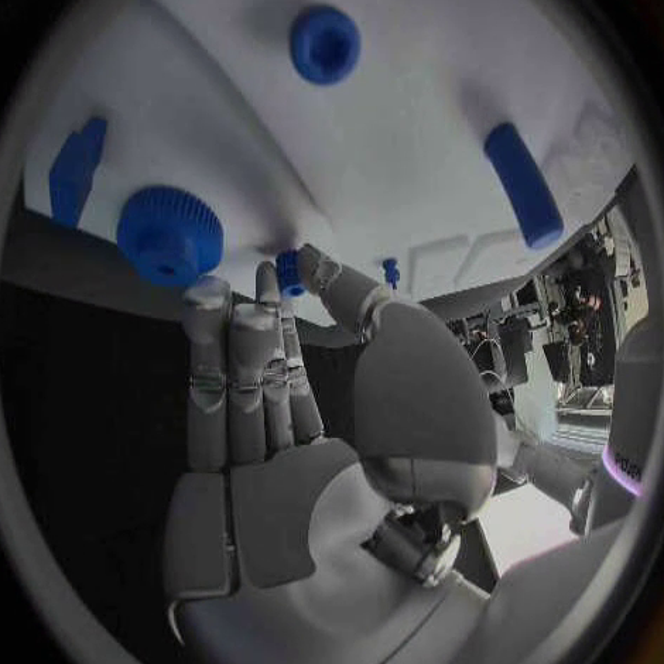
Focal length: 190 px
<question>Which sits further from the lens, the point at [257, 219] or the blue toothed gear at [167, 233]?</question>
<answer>point at [257, 219]</answer>
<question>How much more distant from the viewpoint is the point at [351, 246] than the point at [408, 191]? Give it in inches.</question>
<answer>2.0</answer>
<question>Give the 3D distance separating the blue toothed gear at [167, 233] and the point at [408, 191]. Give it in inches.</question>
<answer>4.7</answer>
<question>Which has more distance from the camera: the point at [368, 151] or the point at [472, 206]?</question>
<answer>point at [472, 206]</answer>
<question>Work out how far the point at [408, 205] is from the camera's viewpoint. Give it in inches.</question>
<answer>3.8</answer>
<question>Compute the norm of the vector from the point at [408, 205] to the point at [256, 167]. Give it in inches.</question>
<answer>3.2</answer>
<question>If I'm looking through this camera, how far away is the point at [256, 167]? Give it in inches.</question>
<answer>2.6</answer>
